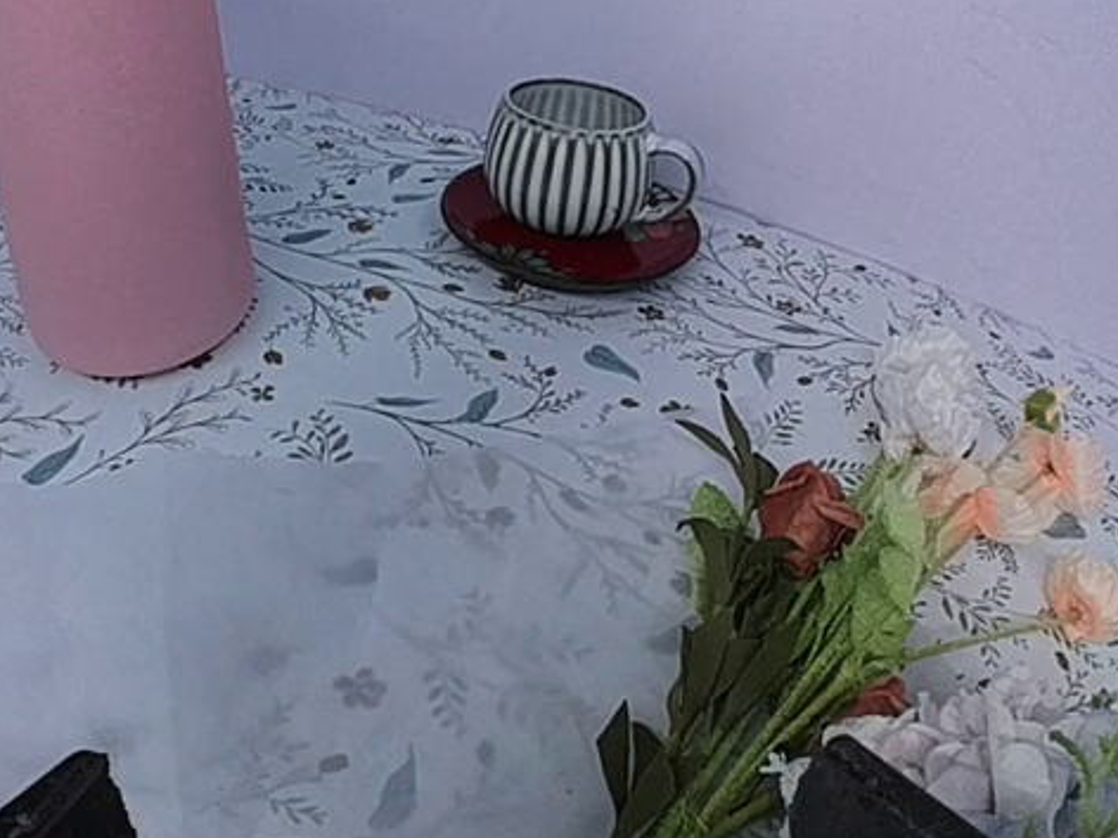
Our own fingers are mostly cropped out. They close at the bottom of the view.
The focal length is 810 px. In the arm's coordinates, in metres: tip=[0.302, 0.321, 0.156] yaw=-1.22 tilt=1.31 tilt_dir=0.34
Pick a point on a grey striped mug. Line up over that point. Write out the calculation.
Grey striped mug: pixel (572, 145)
Where the gripper would land: below the image
Gap right in the image ≈ 0.070 m
Gap up in the image ≈ 0.366 m
Image right, in the arm's axes = (cos(yaw), sin(yaw)) = (cos(-1.22), sin(-1.22)) = (0.344, -0.939)
Image up, in the arm's axes = (-sin(yaw), cos(yaw)) = (0.939, 0.344)
Move = gap right × image right + gap up × image up = 0.070 × (0.344, -0.939) + 0.366 × (0.939, 0.344) = (0.368, 0.060) m
Goal = tip + move = (0.302, 0.321) + (0.368, 0.060) = (0.670, 0.381) m
Length of the move = √(0.368² + 0.060²) = 0.373 m
Already lined up (within 0.02 m)? 0.373 ≥ 0.02, so no
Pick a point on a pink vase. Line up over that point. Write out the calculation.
Pink vase: pixel (103, 74)
Where the gripper would land: below the image
Gap right in the image ≈ -0.132 m
Gap up in the image ≈ 0.250 m
Image right, in the arm's axes = (cos(yaw), sin(yaw)) = (cos(-1.22), sin(-1.22)) = (0.344, -0.939)
Image up, in the arm's axes = (-sin(yaw), cos(yaw)) = (0.939, 0.344)
Move = gap right × image right + gap up × image up = -0.132 × (0.344, -0.939) + 0.250 × (0.939, 0.344) = (0.189, 0.210) m
Goal = tip + move = (0.302, 0.321) + (0.189, 0.210) = (0.491, 0.531) m
Length of the move = √(0.189² + 0.210²) = 0.283 m
Already lined up (within 0.02 m)? 0.283 ≥ 0.02, so no
